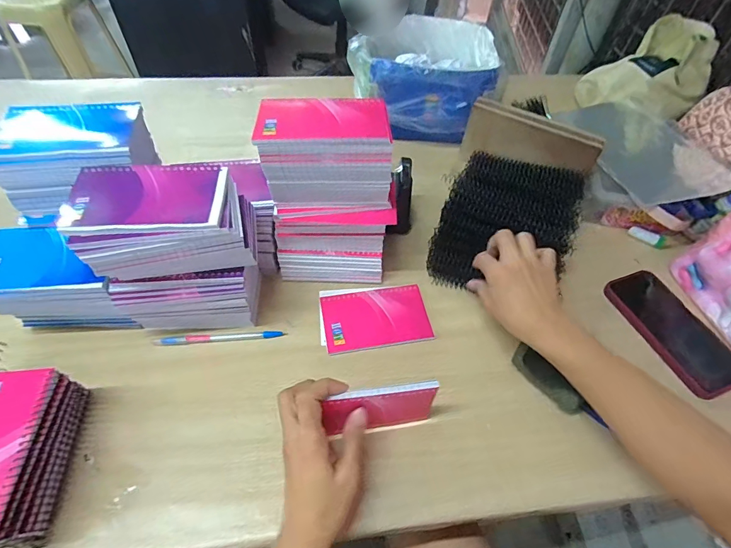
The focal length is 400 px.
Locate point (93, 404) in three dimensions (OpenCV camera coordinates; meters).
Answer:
(-0.288, 0.138, 0.420)

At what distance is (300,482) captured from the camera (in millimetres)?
330

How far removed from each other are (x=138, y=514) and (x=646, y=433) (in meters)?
0.469

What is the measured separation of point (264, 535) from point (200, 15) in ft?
8.064

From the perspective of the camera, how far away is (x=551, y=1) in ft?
3.857

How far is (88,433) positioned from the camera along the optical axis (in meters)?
0.402

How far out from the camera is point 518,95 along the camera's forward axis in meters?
1.071

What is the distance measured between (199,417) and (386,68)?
1.852ft

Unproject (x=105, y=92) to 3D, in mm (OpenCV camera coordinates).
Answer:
(-508, -354, 775)

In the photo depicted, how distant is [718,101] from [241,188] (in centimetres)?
73.5

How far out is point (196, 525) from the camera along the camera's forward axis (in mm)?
364

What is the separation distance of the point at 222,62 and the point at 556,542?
262.7cm

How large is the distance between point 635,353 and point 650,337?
0.028 metres

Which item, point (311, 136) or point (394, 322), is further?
point (394, 322)

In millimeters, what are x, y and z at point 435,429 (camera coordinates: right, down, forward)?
(76, 169, 430)

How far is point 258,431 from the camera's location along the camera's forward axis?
0.411m

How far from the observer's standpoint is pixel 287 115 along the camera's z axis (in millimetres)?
405

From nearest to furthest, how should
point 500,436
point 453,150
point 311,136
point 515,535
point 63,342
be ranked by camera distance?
point 311,136, point 500,436, point 63,342, point 453,150, point 515,535

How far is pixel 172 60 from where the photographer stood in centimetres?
221.8

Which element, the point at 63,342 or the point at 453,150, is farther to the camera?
the point at 453,150

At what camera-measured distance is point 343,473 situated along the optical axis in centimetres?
32.7

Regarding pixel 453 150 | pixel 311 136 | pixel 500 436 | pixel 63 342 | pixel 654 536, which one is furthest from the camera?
pixel 654 536
